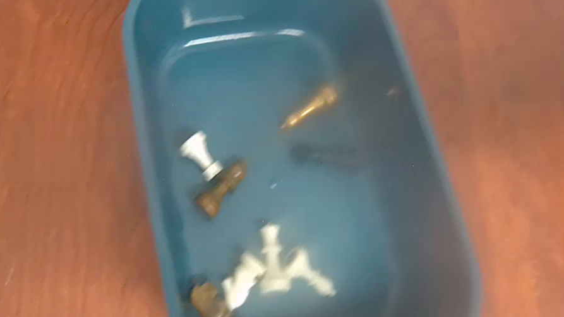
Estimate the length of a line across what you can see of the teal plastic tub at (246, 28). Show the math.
Physical span ≈ 16.7 cm
Edge pixels: (151, 221), (432, 133)
Span in pixels = √((432 - 151)² + (221 - 133)²) = 294 px
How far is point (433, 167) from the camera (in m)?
0.247
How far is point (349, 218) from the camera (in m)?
0.289
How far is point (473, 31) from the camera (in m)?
0.361
